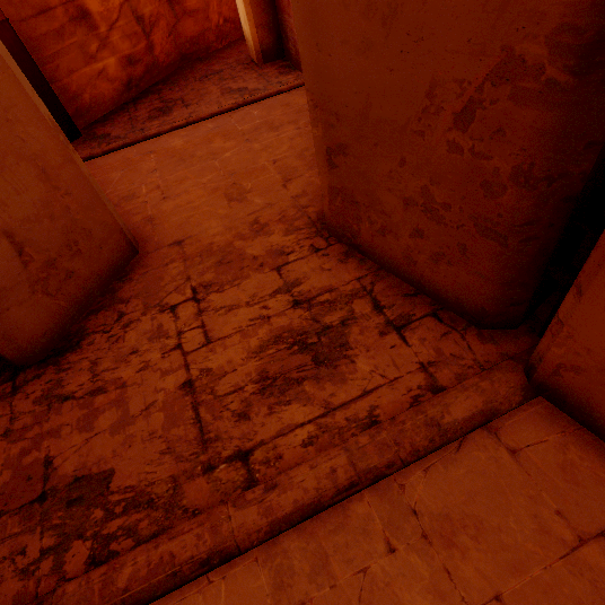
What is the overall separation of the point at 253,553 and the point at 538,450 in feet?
6.54

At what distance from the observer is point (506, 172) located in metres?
2.07

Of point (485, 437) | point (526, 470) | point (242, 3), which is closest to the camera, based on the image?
point (526, 470)

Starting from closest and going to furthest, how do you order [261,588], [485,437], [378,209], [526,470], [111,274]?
[261,588] → [526,470] → [485,437] → [378,209] → [111,274]

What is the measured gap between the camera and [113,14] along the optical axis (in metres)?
7.81

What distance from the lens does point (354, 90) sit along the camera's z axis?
265 centimetres

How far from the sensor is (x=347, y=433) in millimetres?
2646

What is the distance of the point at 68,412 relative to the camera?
127 inches

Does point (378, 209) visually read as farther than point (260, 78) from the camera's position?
No

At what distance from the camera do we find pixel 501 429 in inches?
97.0

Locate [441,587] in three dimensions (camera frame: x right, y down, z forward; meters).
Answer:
(0.80, 1.62, 1.97)

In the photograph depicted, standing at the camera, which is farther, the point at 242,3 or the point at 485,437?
the point at 242,3

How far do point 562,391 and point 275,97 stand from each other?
6990 mm

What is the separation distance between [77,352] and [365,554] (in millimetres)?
3235

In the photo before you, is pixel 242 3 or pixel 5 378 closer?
pixel 5 378

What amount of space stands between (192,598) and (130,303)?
2.87 meters

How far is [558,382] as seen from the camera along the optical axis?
2351 millimetres

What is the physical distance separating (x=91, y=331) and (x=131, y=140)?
4.60 m

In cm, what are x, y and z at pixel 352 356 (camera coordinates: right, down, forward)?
(44, 47, 308)

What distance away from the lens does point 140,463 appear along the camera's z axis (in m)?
2.80

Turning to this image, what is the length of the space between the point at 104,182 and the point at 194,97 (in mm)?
3191

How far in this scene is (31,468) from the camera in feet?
9.63

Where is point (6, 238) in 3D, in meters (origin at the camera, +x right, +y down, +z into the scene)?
(-2.59, -0.55, 3.27)
